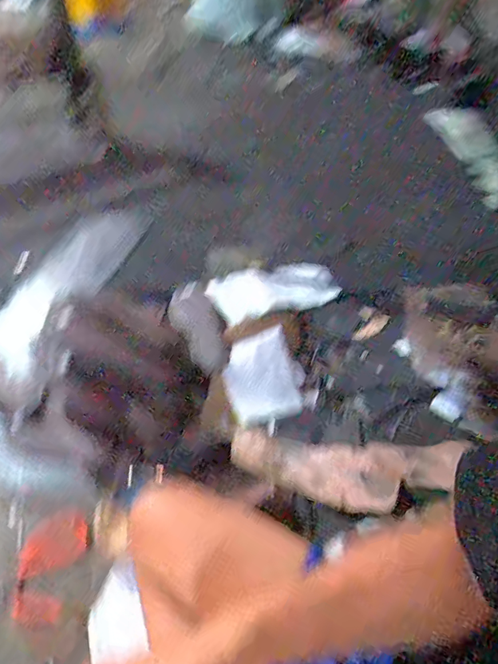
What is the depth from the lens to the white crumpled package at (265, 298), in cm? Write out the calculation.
Edge pixels: (211, 303), (332, 275)
Real span across the line of sight ~ 27.5 cm
Span in pixels = sqrt((332 - 211)**2 + (303 - 275)**2) = 124 px
Focal length ~ 440 px
Depth = focal length * real span / span in pixels = 440 * 27.5 / 124 = 97.6 cm
